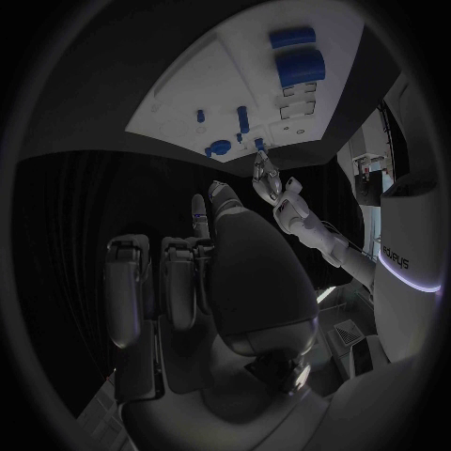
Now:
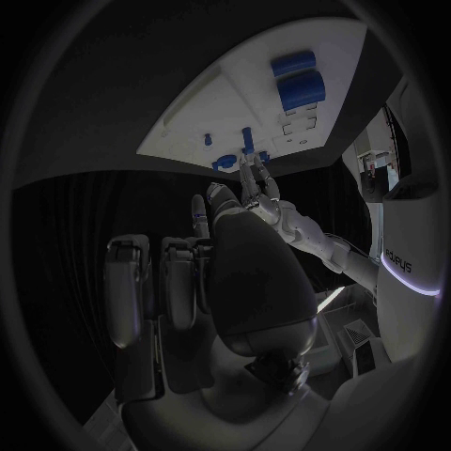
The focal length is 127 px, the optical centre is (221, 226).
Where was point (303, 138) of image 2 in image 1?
[301, 127]
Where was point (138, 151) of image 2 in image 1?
[127, 128]
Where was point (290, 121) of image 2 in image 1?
[288, 103]
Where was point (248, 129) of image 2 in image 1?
[244, 108]
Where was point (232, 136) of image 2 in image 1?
[227, 116]
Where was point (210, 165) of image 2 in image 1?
[203, 151]
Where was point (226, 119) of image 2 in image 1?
[221, 94]
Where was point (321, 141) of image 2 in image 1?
[319, 133]
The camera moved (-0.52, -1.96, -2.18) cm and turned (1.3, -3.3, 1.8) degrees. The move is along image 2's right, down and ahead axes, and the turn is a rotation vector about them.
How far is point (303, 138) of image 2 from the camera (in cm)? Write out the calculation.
In image 1: (301, 127)
Lens distortion: too large to triangulate
Depth: about 28.5 cm
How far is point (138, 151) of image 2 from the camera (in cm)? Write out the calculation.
In image 1: (127, 128)
Lens distortion: too large to triangulate
Depth: about 22.1 cm
